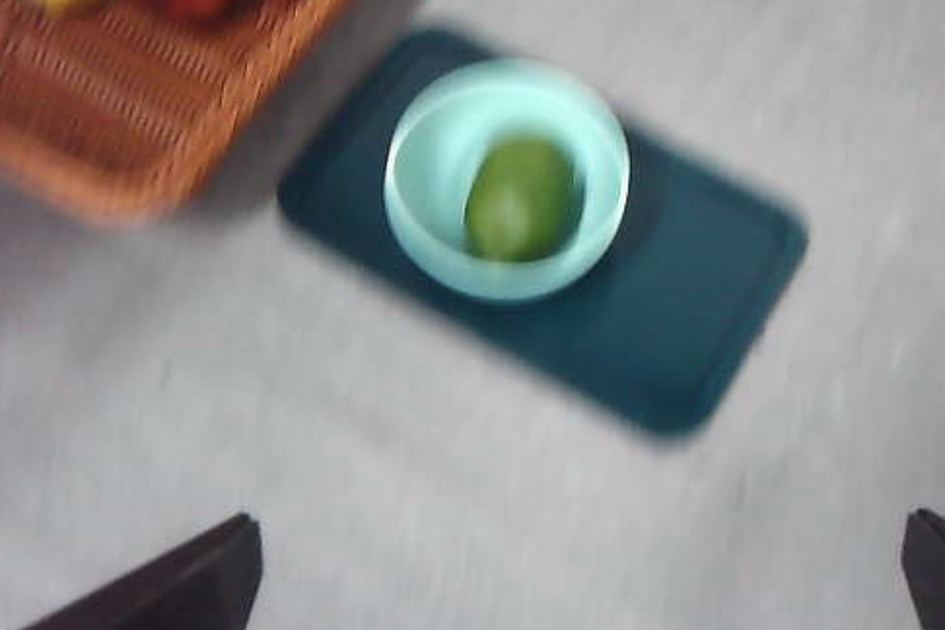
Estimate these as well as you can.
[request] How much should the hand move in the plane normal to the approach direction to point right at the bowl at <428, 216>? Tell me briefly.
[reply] Shift 7.8 cm to the left and 3.6 cm down.
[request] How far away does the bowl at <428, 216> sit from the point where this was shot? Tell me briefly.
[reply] 44.6 cm or so.
